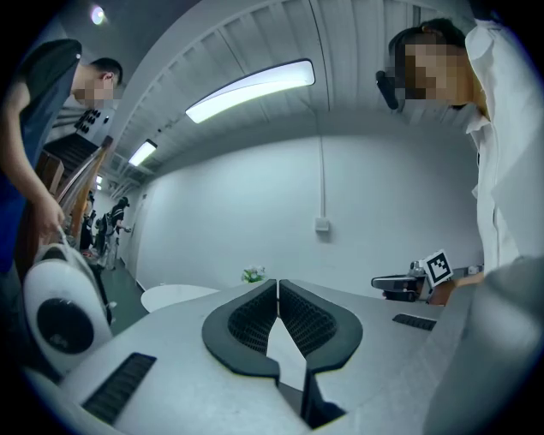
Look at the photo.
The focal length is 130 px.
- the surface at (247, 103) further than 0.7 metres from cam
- yes
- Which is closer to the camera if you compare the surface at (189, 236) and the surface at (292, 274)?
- the surface at (292, 274)
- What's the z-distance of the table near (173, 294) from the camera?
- roughly 0.599 metres
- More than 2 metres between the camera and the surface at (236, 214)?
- no
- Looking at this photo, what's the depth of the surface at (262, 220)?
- roughly 1.008 metres
